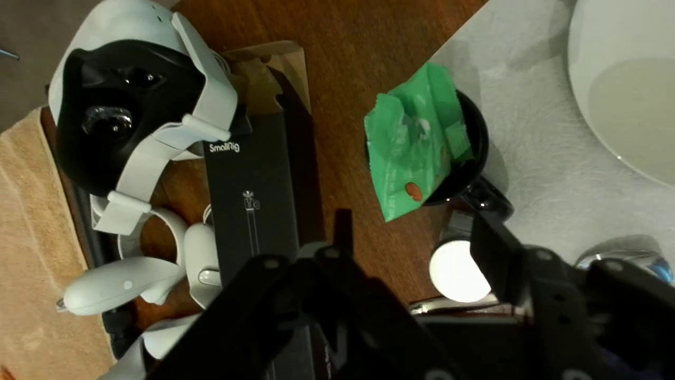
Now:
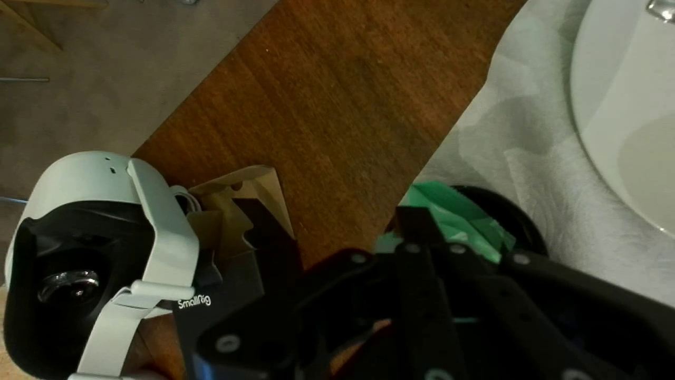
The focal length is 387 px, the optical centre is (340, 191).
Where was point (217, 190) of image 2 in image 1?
[246, 59]
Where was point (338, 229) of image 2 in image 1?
[350, 112]
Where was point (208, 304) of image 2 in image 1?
[236, 151]
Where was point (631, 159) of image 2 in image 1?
[601, 88]
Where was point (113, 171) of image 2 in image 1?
[159, 19]
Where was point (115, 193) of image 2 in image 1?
[164, 39]
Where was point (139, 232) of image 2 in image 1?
[184, 77]
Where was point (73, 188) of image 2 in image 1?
[124, 27]
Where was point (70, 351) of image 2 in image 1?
[108, 174]
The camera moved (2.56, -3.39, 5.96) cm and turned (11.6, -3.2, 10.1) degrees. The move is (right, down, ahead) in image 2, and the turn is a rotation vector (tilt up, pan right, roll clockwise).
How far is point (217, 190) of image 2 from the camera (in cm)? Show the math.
Match in image 1: (246, 59)
Lens distortion: small
Without the rotation = (246, 59) rotated by (-11.6, 3.2, -10.1) degrees = (258, 158)
Shift in x = 258 − 217 = 41 px
Pixels from centre = 258 − 340 = -82 px
Depth = (focal length × move right − pixels from centre × move ahead) ÷ shift = (387 × 2.56 − (-82) × 5.96) ÷ 41 = (990.72 − (-488.72)) ÷ 41 = 1479.44 ÷ 41 = 36.1 cm
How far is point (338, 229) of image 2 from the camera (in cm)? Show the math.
Match in image 1: (350, 112)
Lens distortion: small
Without the rotation = (350, 112) rotated by (-11.6, 3.2, -10.1) degrees = (364, 189)
Shift in y = 189 − 229 = -40 px
Pixels from centre = 189 − 191 = -2 px
Depth = (focal length × move down − pixels from centre × move ahead) ÷ shift = (387 × (-3.39) − (-2) × 5.96) ÷ (-40) = (-1311.93 − (-11.92)) ÷ (-40) = -1300.01 ÷ (-40) = 32.5 cm
